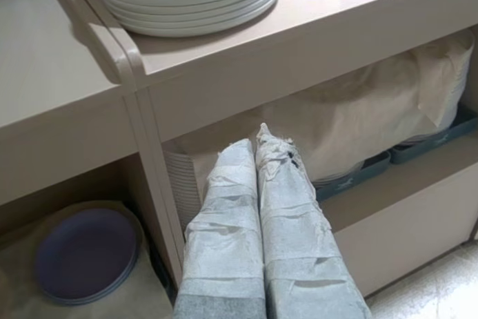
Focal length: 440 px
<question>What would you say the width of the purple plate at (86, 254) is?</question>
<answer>20.3 cm</answer>
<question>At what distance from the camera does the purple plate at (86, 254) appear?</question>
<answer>79.7 cm</answer>
